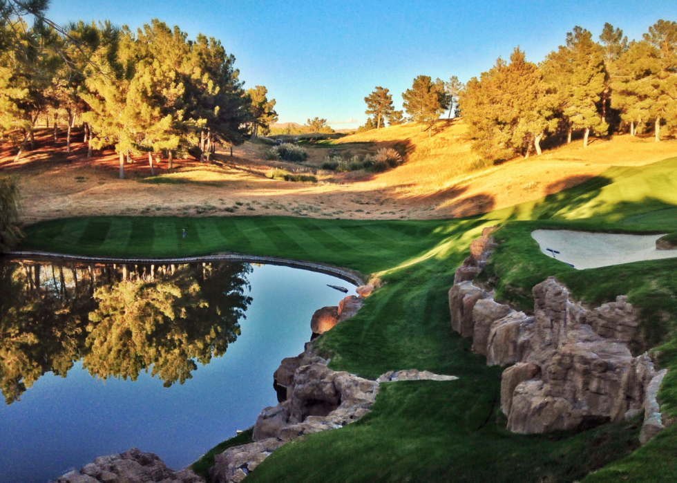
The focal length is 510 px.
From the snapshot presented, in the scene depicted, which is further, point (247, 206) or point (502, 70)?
point (502, 70)

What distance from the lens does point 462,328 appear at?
486 inches

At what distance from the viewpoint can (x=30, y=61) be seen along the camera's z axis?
38.2 ft

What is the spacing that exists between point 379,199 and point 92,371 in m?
37.0

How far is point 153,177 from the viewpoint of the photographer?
4628cm

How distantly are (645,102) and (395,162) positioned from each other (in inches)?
1243

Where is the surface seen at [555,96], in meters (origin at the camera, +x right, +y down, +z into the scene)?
(21.37, -14.31, 49.91)

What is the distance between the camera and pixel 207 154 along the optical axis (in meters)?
59.9

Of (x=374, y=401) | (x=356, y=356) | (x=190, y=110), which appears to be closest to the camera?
(x=374, y=401)

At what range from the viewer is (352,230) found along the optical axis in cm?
3269

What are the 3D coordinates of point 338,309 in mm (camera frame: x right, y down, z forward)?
(-12, 2311, 17266)

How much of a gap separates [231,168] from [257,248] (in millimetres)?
31001

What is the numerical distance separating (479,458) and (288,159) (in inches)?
2817

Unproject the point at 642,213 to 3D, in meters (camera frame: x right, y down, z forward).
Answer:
(13.07, -1.22, 21.78)

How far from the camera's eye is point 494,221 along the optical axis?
89.6 ft

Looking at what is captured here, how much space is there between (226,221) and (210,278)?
12.1 meters

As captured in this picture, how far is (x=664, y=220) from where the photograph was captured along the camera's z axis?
18.7m

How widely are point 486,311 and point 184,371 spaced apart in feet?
29.2

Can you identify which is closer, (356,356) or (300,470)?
(300,470)

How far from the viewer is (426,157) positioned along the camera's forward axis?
7238 centimetres

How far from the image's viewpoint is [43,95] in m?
43.4

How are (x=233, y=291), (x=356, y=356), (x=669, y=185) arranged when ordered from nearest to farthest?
1. (x=356, y=356)
2. (x=233, y=291)
3. (x=669, y=185)
